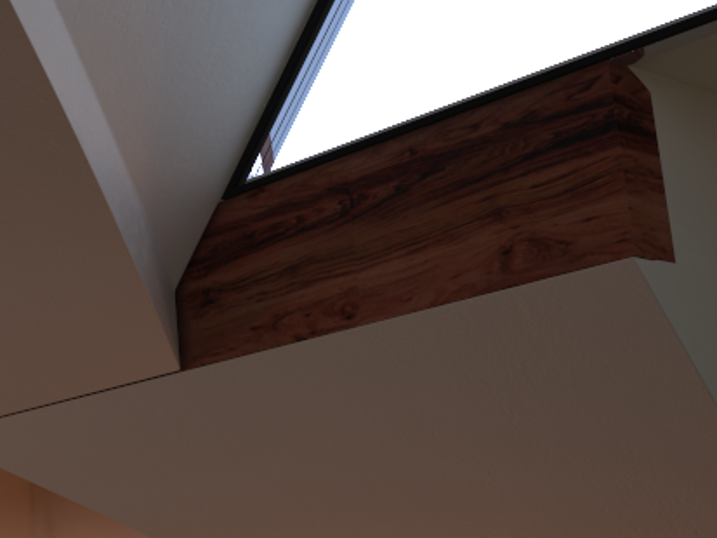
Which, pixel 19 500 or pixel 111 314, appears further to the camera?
pixel 19 500

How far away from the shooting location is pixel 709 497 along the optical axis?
2834 millimetres

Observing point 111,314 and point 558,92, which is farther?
point 111,314

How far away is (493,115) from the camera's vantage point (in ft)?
9.51

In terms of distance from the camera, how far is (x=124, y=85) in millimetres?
3006

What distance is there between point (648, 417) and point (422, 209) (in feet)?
1.92

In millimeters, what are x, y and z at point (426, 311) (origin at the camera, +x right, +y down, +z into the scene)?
(129, 82, 2947)

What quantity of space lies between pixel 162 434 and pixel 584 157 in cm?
135

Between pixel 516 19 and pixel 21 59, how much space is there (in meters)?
0.93

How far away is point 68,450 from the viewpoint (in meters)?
3.84

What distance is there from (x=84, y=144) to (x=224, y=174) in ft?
1.89

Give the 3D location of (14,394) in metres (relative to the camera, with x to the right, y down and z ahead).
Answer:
(-0.86, 0.31, 3.78)

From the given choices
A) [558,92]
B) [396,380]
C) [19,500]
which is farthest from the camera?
[19,500]

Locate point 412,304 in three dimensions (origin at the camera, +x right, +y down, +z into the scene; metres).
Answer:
(0.10, 0.07, 2.98)

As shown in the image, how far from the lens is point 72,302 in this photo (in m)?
3.32

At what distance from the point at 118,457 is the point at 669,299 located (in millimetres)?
1598

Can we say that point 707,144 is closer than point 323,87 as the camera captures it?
Yes

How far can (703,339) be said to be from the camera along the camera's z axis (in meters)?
2.73

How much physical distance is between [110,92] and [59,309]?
59cm

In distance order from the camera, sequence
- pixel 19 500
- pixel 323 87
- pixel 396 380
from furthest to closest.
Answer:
pixel 19 500
pixel 323 87
pixel 396 380

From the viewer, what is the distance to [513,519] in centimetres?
314

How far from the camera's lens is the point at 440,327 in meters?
2.95

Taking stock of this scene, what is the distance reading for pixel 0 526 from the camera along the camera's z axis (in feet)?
19.6
